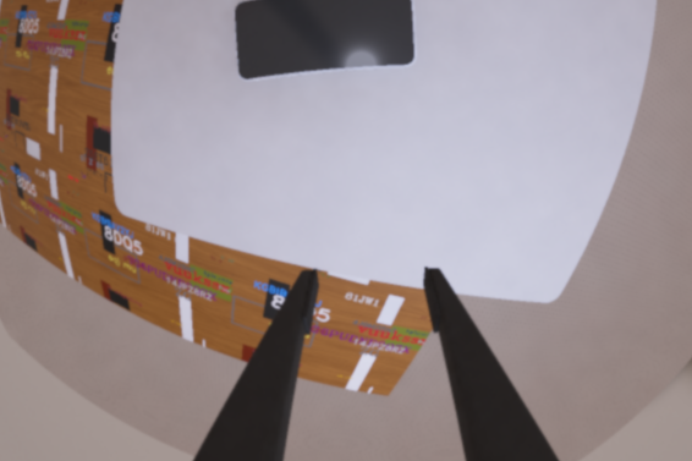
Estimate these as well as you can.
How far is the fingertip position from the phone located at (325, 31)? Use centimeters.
Looks like 20.0cm.
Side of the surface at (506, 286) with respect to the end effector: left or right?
Going by the photo, right.
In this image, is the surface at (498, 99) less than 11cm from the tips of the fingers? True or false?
False.
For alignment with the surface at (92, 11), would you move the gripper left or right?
Left, judging by the image.
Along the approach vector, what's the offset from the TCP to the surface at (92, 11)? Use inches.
That'd be 7.2in.
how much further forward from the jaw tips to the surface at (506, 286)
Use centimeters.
Approx. 15.7cm.
